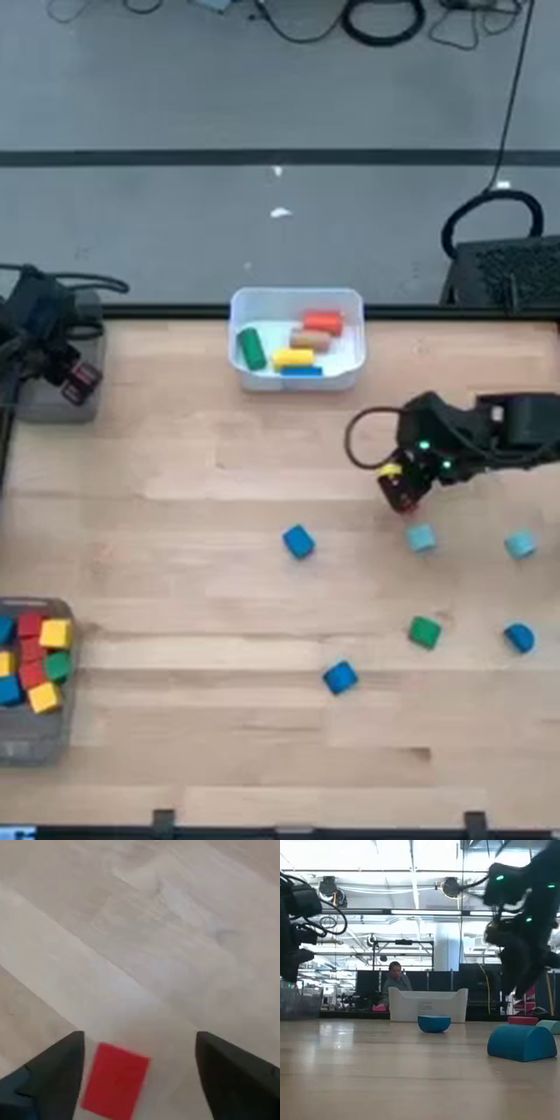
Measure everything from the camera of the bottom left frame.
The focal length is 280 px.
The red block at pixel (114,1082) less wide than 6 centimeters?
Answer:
yes
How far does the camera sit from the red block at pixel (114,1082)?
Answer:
Approximately 14.8 centimeters.
